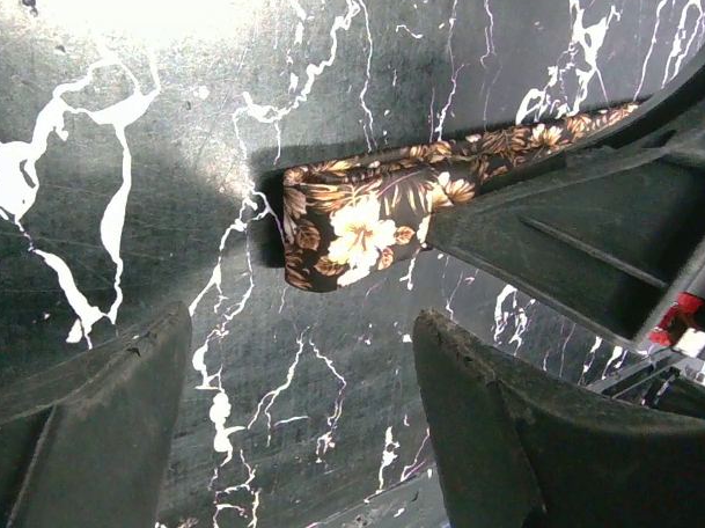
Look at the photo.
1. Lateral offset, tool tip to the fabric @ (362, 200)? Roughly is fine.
right by 2 cm
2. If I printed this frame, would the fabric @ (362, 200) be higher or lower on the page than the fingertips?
higher
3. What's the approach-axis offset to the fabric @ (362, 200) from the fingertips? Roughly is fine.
4 cm
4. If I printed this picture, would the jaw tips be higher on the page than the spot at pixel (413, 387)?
yes
